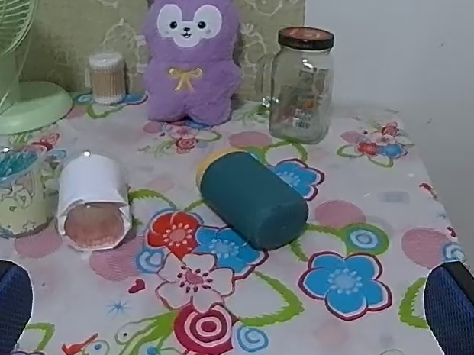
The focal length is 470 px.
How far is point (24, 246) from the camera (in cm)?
41.4
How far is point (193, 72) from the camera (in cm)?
63.9
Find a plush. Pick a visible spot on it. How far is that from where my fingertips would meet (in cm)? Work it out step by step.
Where the fingertips would meet: pixel (233, 260), depth ≈ 12.9 cm
Plush: pixel (191, 24), depth ≈ 63.9 cm
Ahead = object depth − fingertip depth = 63.9 − 12.9 = 51.0 cm
Right of the fingertips ≈ -5.3 cm
Down from the fingertips ≈ -18.3 cm
Total distance = √(ahead² + right² + down²) = √(51.0² + (-5.3)² + (-18.3)²) = 54.4 cm
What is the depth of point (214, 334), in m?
0.33
